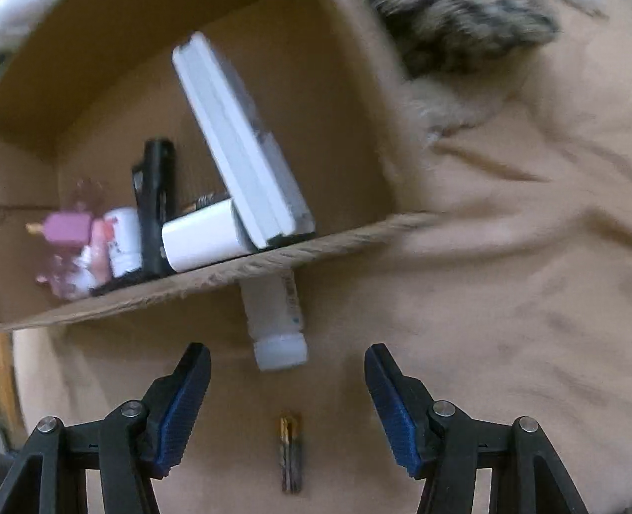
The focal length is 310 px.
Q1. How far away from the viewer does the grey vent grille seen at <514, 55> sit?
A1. I can't spot any grey vent grille.

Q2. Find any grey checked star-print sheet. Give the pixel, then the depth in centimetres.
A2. I don't see any grey checked star-print sheet in this image.

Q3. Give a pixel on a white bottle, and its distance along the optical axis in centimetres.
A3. <273, 324>, 13.5 cm

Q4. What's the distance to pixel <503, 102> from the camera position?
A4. The camera is 14.0 cm from pixel <503, 102>.

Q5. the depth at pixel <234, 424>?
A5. I'd estimate 14.6 cm.

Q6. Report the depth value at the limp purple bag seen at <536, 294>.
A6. I can't find the limp purple bag in this picture.

